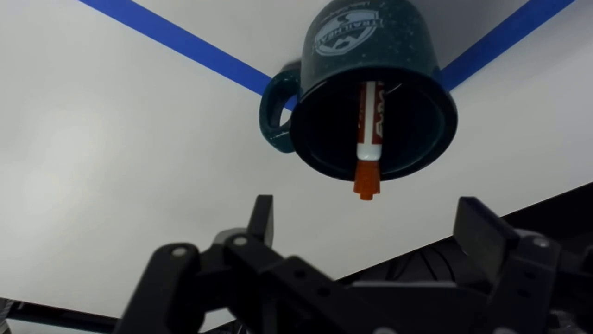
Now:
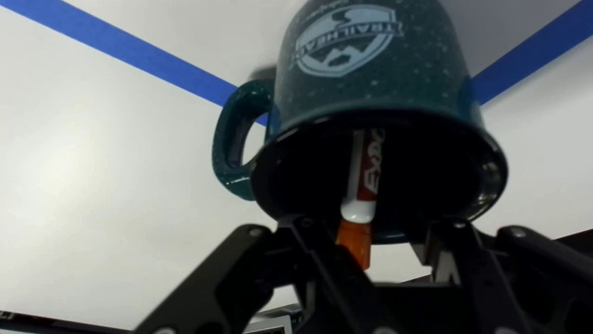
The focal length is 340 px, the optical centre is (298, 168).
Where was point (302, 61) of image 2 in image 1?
[319, 49]
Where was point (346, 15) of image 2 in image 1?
[346, 17]
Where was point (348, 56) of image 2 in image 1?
[348, 42]
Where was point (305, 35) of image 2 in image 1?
[320, 32]
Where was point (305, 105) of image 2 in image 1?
[323, 72]
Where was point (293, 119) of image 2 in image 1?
[315, 82]
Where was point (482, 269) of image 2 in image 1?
on the gripper
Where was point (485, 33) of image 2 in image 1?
[448, 26]
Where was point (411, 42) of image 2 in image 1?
[388, 31]
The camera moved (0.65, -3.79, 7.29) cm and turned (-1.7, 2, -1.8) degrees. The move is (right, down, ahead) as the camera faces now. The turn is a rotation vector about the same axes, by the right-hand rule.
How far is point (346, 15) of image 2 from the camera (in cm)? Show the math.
In image 1: (346, 17)
Lens distortion: small
With the camera's turn undone = (346, 17) rotated by (1.7, -2, 1.8) degrees = (339, 7)
Shift in y = 7 - 15 = -8 px, too small to triangulate
Depth ≈ 13.7 cm
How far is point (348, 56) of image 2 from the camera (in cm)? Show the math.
In image 1: (348, 42)
Lens distortion: small
With the camera's turn undone = (348, 42) rotated by (1.7, -2, 1.8) degrees = (341, 32)
Shift in y = 32 - 56 = -24 px
Pixels from centre = 32 - 168 = -136 px
Depth = (focal length * move down - pixels from centre * move ahead) / shift = (340 * (-3.79) - (-136) * 7.29) / (-24) = (-1288.6 - (-991.44)) / (-24) = -297.16 / (-24) = 12.4 cm
